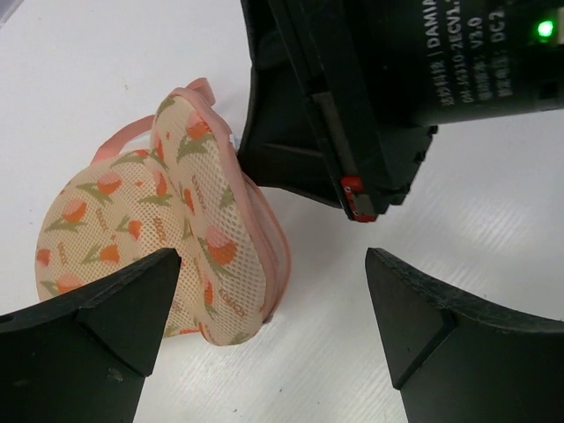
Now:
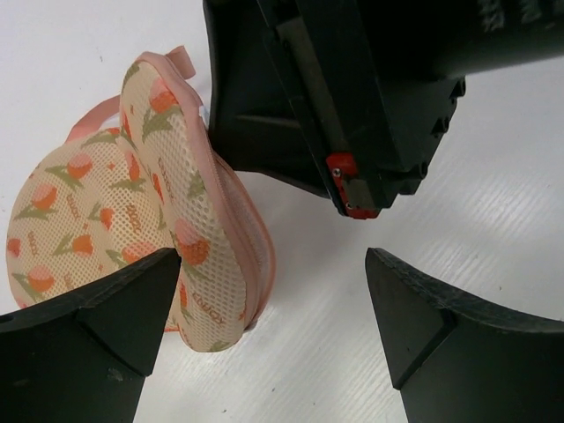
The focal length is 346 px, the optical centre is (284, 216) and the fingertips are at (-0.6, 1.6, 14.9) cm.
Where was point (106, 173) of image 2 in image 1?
[134, 189]
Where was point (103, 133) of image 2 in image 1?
[131, 154]
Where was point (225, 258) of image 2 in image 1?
[249, 258]
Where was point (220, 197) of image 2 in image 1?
[247, 207]
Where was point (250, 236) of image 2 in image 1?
[270, 239]
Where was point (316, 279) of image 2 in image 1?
[321, 286]
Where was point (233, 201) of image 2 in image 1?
[257, 210]
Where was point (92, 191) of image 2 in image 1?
[121, 206]
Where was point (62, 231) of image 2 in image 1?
[90, 242]
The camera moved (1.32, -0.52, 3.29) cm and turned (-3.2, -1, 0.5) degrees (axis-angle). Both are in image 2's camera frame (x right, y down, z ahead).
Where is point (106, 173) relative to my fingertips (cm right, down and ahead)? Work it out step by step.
Match in image 1: (134, 189)
Lens distortion: small
Corrected for the turn = (134, 189) rotated by (3.2, 1, -0.5) degrees = (140, 171)
Parallax in x = 140 - 106 = 34 px
Pixels from centre = 140 - 284 = -144 px
Depth = (focal length * move right - pixels from centre * move ahead) / parallax = (346 * 1.32 - (-144) * 3.29) / 34 = (456.72 - (-473.76)) / 34 = 930.48 / 34 = 27.4 cm
Right of the camera ≈ -14.3 cm
Down from the camera ≈ -3.5 cm
From the fingertips = (right, down, depth) - fingertips = (-14.3, -3.5, 27.4) - (-0.6, 1.6, 14.9) = (-13.7, -5.1, 12.5) cm
Is that point where the fingertips would close? no
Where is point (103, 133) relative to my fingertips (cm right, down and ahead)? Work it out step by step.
Match in image 1: (131, 154)
Lens distortion: small
Corrected for the turn = (131, 154) rotated by (3.2, 1, -0.5) degrees = (136, 136)
Parallax in x = 136 - 103 = 33 px
Pixels from centre = 136 - 284 = -148 px
Depth = (focal length * move right - pixels from centre * move ahead) / parallax = (346 * 1.32 - (-148) * 3.29) / 33 = (456.72 - (-486.92)) / 33 = 943.64 / 33 = 28.6 cm
Right of the camera = (x - centre x) * depth / focal length = (103 - 284) * 28.6 / 346 = -15.0 cm
Down from the camera = (y - centre y) * depth / focal length = (133 - 216) * 28.6 / 346 = -6.9 cm
From the fingertips = (right, down, depth) - fingertips = (-15.0, -6.9, 28.6) - (-0.6, 1.6, 14.9) = (-14.4, -8.5, 13.7) cm
Is that point where the fingertips would close? no
